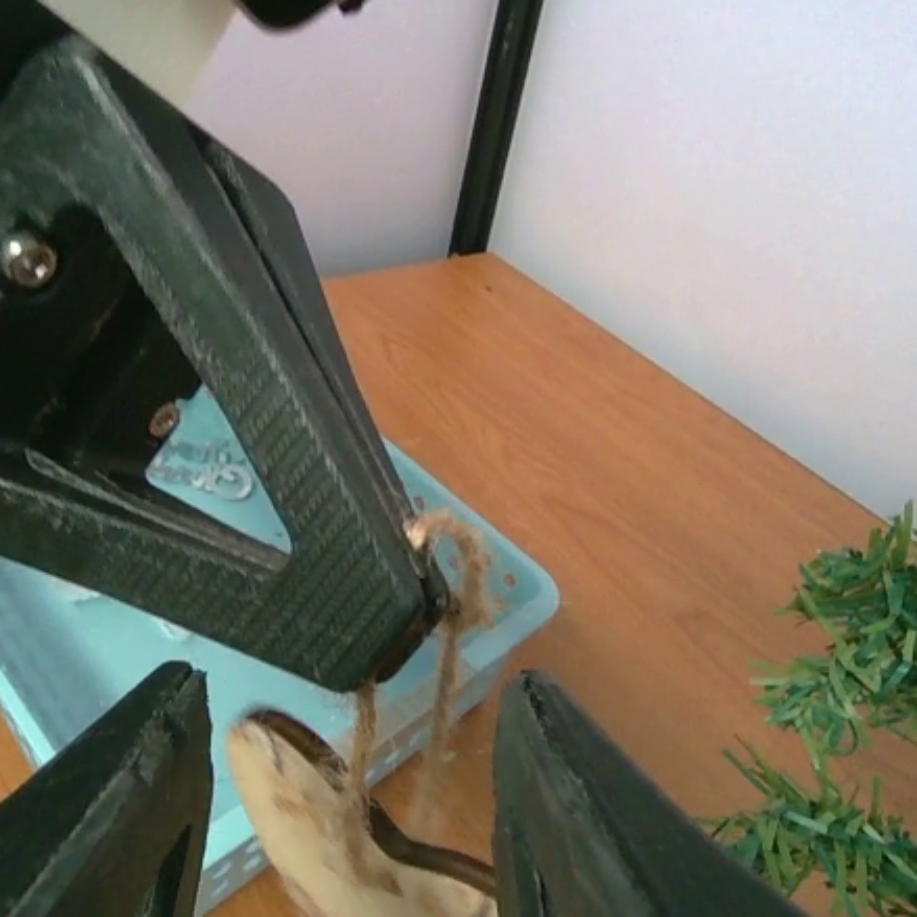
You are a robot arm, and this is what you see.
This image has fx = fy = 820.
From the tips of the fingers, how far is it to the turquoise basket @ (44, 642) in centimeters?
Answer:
about 34 centimetres
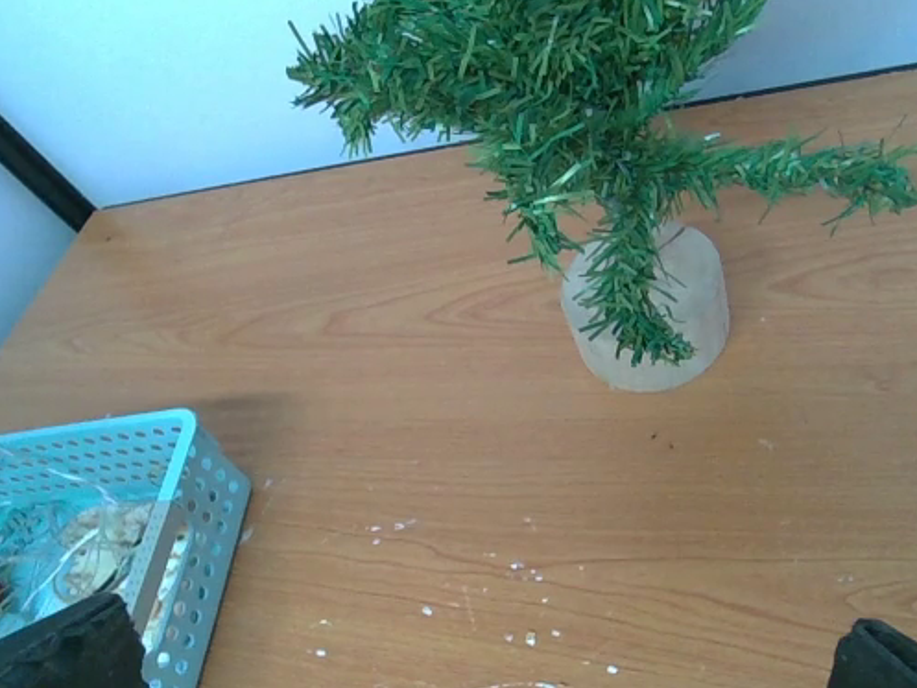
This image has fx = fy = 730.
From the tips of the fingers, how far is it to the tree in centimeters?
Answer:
about 23 centimetres
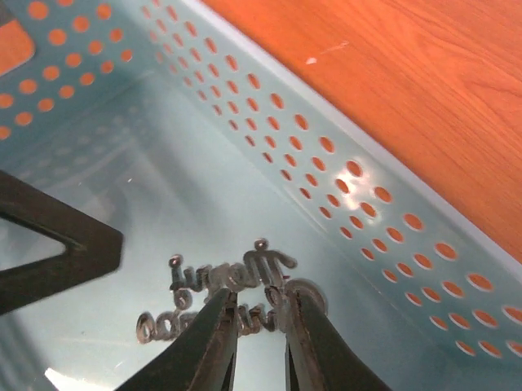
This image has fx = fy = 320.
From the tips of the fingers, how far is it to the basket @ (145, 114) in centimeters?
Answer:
about 17 centimetres
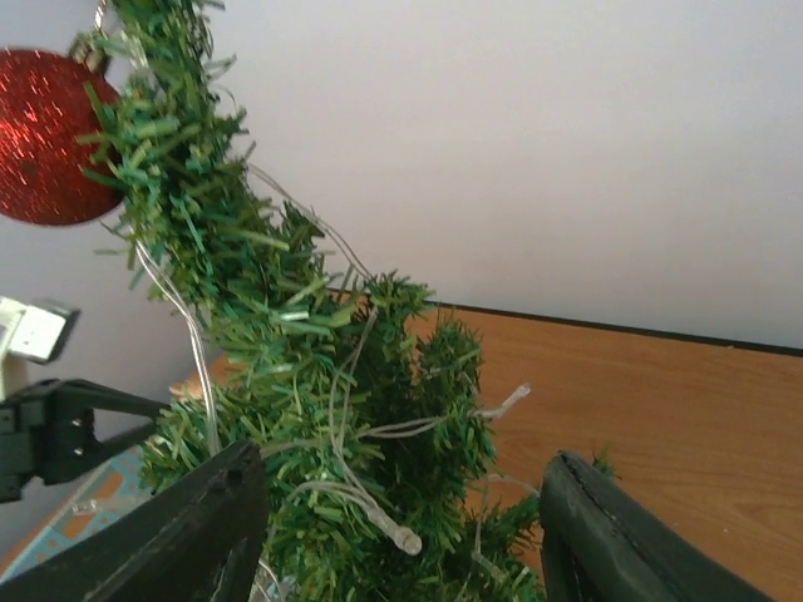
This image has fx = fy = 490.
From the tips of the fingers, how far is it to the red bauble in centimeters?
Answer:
about 13 centimetres
